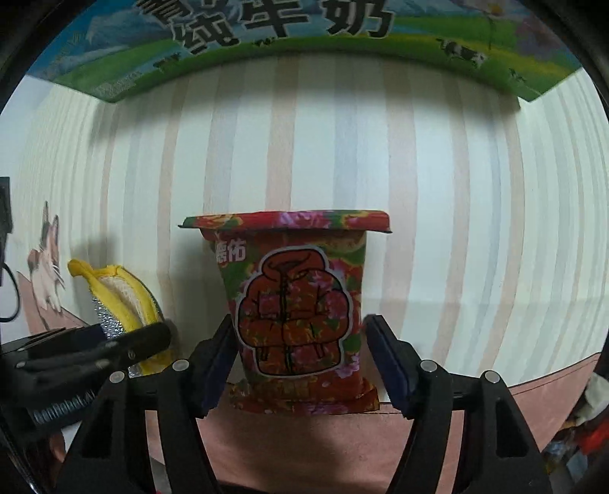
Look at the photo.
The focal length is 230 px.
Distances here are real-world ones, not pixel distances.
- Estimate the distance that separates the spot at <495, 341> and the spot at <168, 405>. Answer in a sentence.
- distance from the spot at <495, 341> to the spot at <168, 405> is roughly 15.3 centimetres
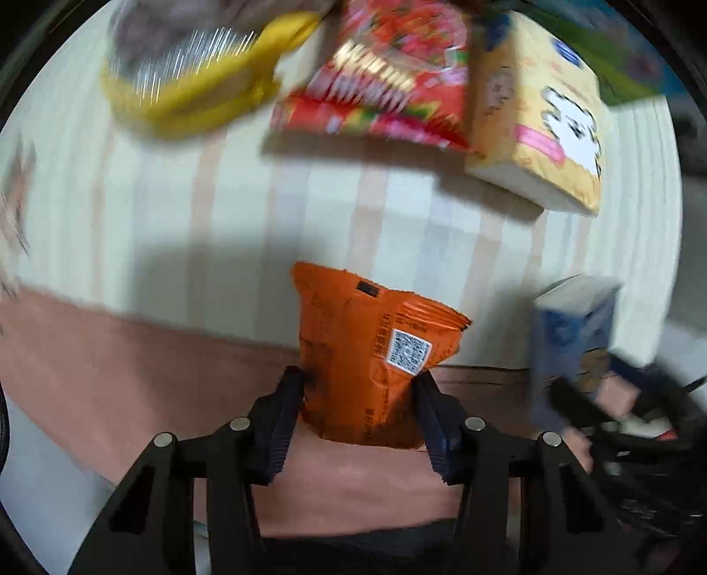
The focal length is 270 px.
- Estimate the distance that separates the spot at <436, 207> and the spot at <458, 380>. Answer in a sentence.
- distance from the spot at <436, 207> to the spot at <458, 380> is roughly 9.9 centimetres
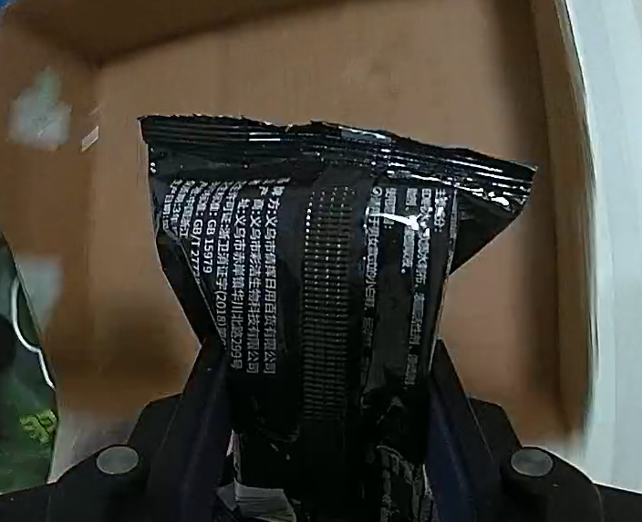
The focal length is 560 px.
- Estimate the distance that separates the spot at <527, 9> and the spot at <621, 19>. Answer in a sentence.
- distance from the spot at <527, 9> to the spot at <621, 19> is roughly 5.4 centimetres
